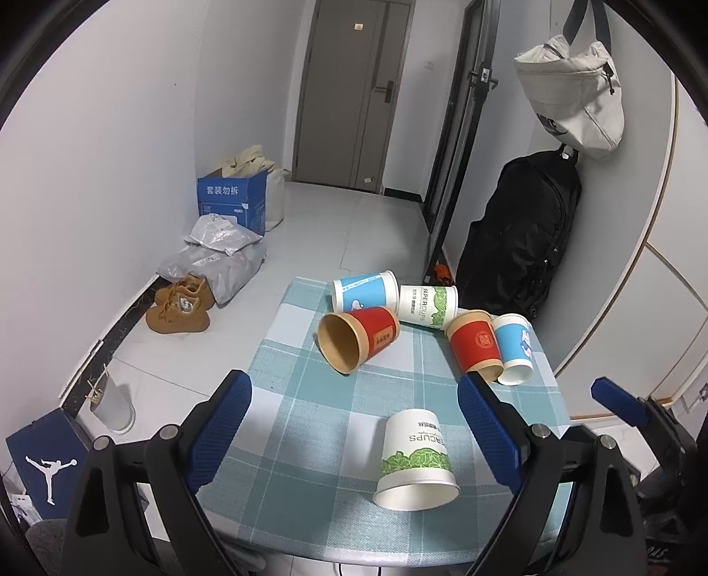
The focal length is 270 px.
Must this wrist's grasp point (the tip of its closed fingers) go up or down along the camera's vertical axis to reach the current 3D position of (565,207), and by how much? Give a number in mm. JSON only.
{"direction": "up", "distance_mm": 218}

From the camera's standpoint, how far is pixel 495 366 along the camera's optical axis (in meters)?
0.291

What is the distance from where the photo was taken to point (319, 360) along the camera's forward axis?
12.69 inches

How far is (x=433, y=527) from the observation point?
0.177 metres

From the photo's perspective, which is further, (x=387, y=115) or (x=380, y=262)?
(x=387, y=115)

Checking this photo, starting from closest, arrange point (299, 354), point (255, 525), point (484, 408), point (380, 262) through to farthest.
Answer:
point (484, 408) → point (255, 525) → point (299, 354) → point (380, 262)

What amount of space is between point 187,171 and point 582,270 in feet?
4.639

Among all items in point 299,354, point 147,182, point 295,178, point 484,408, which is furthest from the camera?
point 295,178

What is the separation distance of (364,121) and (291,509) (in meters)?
2.540

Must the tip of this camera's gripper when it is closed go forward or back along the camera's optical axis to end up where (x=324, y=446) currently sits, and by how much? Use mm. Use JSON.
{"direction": "forward", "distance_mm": 107}

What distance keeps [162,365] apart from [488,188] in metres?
1.343

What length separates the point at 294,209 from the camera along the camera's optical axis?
181.0 cm

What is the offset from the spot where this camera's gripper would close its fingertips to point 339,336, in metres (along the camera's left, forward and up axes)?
(0.017, 0.205, -0.009)

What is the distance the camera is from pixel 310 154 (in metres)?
2.248

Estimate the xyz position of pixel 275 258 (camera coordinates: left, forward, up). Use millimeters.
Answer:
(379, 1284, 213)

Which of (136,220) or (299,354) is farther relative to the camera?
(136,220)

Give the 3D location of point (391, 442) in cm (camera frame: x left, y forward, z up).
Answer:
(-3.2, 20.8, -11.9)

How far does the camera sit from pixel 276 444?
0.230 meters

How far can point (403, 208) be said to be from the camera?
219.2 cm

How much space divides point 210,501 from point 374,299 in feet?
0.996

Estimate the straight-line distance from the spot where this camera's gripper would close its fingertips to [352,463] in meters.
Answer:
0.153

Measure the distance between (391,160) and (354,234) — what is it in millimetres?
1106

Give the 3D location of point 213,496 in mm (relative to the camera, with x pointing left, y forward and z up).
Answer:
(123, 171, -172)

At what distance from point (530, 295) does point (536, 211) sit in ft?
0.608

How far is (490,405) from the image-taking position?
0.082 meters

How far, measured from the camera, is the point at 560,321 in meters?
0.471

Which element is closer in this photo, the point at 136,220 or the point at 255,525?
the point at 255,525
